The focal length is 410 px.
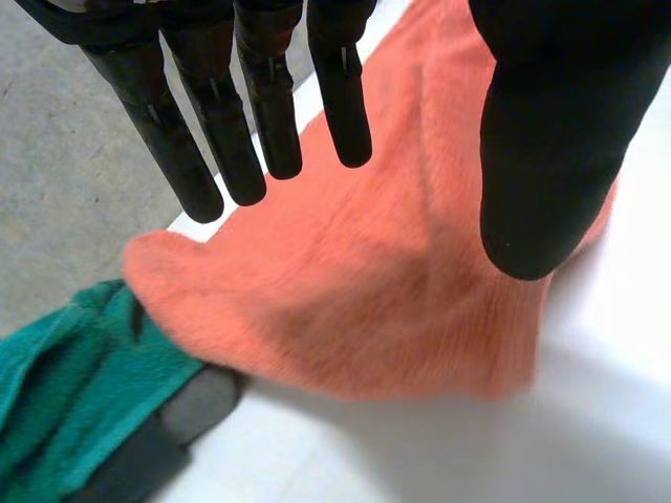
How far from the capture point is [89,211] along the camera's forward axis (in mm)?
593

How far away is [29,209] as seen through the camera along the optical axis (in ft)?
1.820

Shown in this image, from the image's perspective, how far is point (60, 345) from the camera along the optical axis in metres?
0.208

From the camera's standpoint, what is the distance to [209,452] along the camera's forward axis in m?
0.229

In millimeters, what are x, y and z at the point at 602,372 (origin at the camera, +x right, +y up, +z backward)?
(94, -41, -144)

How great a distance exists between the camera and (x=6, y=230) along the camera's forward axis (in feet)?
1.791

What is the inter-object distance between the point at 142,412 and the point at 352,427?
112 millimetres

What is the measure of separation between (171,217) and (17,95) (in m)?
0.245

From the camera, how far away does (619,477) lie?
12.4cm

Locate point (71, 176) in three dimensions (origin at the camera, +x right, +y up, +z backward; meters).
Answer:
(-0.372, 0.111, -0.574)

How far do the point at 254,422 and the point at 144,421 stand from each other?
57mm

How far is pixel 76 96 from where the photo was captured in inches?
22.03

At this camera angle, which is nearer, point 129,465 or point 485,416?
point 485,416

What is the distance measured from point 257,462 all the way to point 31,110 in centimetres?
57.3

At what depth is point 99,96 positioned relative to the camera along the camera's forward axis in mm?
575

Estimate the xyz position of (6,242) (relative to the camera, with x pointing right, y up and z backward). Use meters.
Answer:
(-0.443, 0.017, -0.548)

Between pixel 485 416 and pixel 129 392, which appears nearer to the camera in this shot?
pixel 485 416

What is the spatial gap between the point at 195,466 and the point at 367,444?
0.111m

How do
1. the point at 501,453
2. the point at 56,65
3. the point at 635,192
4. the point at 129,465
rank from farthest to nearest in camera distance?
the point at 56,65 > the point at 129,465 > the point at 635,192 > the point at 501,453

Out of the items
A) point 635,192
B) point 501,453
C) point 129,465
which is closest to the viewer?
point 501,453

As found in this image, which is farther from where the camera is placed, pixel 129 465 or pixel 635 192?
pixel 129 465

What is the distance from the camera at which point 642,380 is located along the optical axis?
0.447 feet
